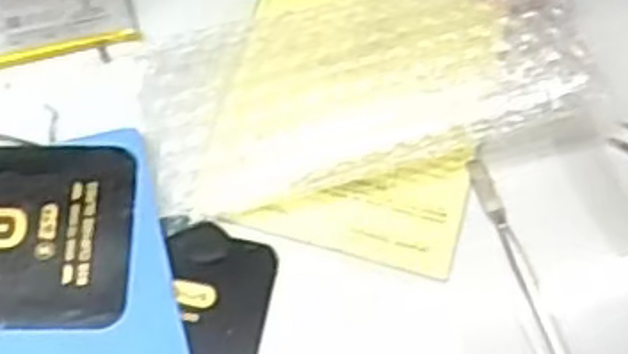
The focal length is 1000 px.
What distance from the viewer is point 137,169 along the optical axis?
15.23 inches

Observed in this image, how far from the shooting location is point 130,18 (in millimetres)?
431

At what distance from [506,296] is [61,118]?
7.44 inches

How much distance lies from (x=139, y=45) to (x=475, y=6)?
14.2cm

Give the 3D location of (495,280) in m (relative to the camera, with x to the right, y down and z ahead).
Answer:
(0.068, 0.039, 0.380)

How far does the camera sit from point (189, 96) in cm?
40.1

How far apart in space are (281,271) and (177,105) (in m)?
0.079

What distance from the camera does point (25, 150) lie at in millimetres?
394

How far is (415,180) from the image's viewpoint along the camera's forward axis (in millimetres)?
402

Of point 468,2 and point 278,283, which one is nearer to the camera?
point 278,283

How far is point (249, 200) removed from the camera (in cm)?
38.9

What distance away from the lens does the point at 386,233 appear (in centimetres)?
39.0

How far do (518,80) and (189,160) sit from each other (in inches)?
5.20

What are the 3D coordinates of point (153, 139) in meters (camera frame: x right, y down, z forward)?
(-0.063, -0.015, 0.397)

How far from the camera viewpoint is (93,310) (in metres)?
0.359

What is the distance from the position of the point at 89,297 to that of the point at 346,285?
3.71 inches

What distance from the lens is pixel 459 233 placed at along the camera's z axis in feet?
1.280

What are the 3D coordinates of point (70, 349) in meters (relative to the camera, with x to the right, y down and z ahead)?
(-0.085, 0.060, 0.351)

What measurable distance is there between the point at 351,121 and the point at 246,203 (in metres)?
0.052

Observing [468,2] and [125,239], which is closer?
[125,239]
